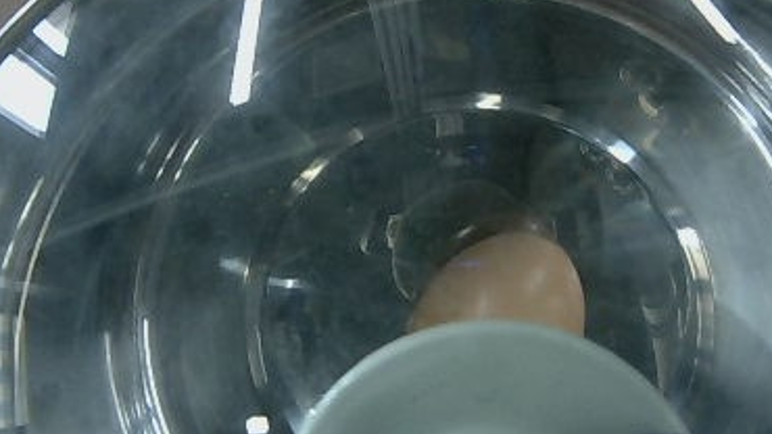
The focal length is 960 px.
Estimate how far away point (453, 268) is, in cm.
25.8
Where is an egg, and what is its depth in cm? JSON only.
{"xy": [518, 274], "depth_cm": 25.0}
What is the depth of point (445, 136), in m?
0.263
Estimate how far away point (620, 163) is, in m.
0.259
